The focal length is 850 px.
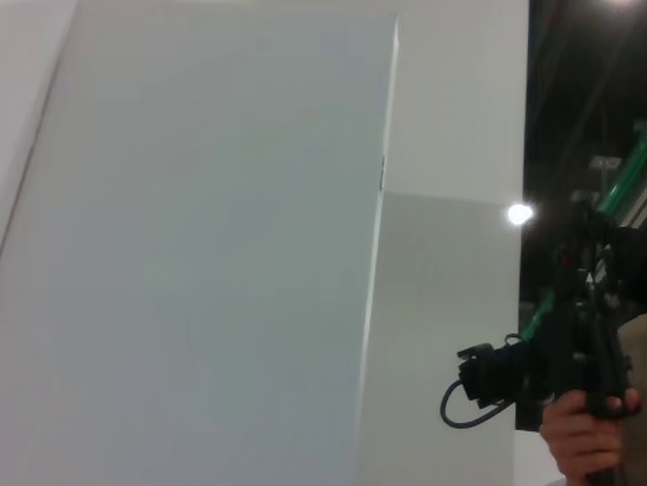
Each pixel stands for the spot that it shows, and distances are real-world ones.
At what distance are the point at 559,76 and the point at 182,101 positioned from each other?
337.7cm

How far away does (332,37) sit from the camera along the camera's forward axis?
0.988 metres

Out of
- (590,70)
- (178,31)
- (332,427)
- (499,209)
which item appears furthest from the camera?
(590,70)

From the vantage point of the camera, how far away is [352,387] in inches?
31.09

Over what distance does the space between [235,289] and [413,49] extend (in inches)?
60.48

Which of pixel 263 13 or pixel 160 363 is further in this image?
pixel 263 13

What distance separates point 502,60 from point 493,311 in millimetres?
692

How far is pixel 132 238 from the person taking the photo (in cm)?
86.1

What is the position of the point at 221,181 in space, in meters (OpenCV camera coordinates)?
(-0.106, -0.064, 0.893)

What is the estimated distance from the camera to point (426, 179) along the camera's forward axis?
2.058 meters

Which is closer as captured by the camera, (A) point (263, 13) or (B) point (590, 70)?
(A) point (263, 13)

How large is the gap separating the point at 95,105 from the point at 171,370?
32.3 cm

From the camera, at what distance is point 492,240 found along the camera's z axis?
1981mm

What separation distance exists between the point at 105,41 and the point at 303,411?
491 mm

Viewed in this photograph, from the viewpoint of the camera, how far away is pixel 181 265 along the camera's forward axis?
2.778 ft

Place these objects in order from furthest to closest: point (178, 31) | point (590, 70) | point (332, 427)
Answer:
1. point (590, 70)
2. point (178, 31)
3. point (332, 427)

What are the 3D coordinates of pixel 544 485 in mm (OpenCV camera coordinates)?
(869, 958, 3357)

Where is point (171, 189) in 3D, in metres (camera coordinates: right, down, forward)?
(-0.158, -0.055, 0.888)

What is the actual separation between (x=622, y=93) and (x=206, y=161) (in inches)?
139.15

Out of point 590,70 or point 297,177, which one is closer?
point 297,177

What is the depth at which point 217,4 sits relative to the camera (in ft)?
3.329

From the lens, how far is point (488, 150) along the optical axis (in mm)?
2090

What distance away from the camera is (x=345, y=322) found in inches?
32.28
